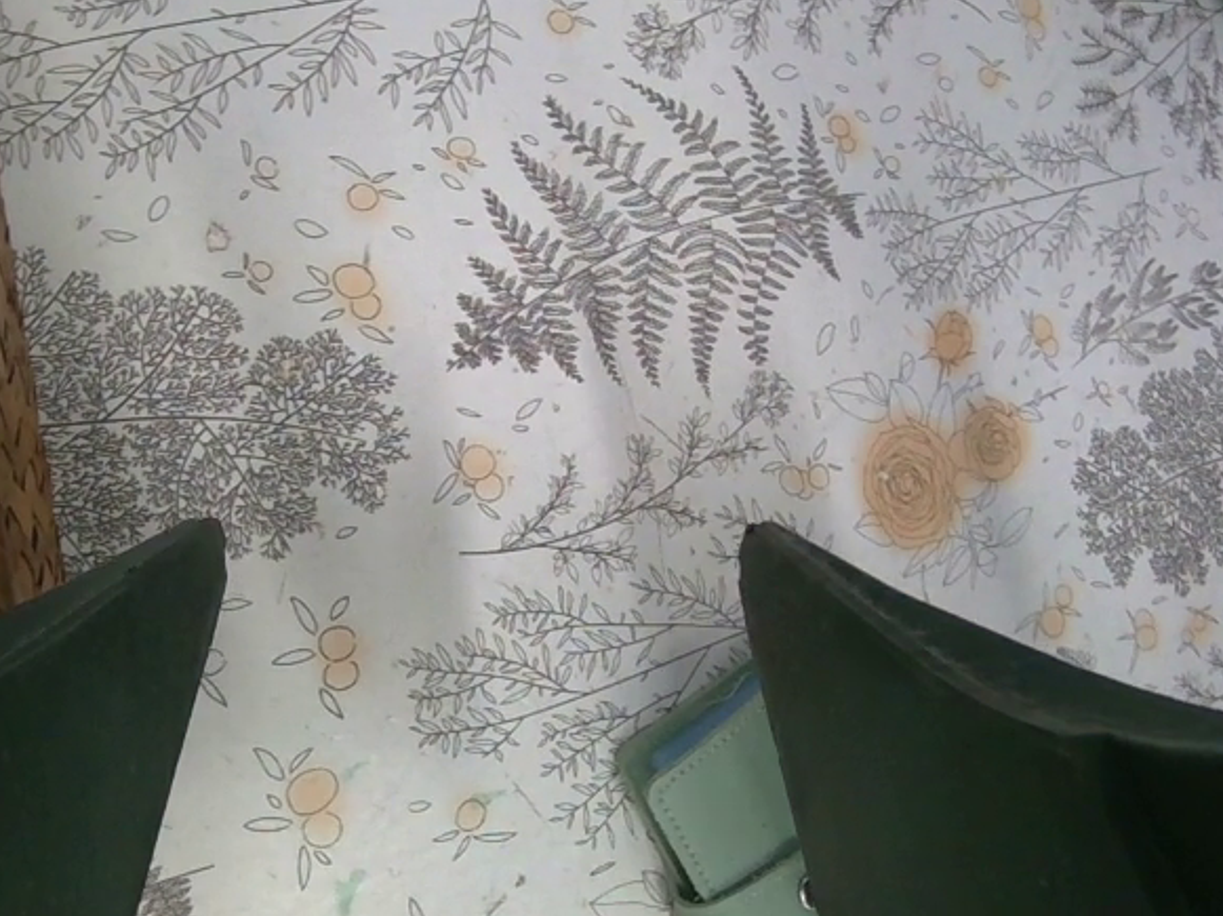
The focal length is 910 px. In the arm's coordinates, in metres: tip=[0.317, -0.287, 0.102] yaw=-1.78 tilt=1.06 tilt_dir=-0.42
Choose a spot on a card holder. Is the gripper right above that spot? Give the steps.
Card holder: pixel (699, 763)
Going straight down, the gripper lands at: (359, 549)
Offset right in the image ≈ 0.090 m
Offset up in the image ≈ -0.057 m
Image right, in the arm's axes = (cos(yaw), sin(yaw)) = (cos(-1.78), sin(-1.78)) = (-0.208, -0.978)
Image up, in the arm's axes = (-sin(yaw), cos(yaw)) = (0.978, -0.208)
Move = offset right * image right + offset up * image up = 0.090 * (-0.208, -0.978) + (-0.057) * (0.978, -0.208) = (-0.074, -0.076) m
New position = tip + move = (0.317, -0.287) + (-0.074, -0.076) = (0.243, -0.363) m
Distance to move = sqrt((-0.074)^2 + (-0.076)^2) = 0.106 m
Lined up (within 0.02 m)? 0.106 >= 0.02, so no
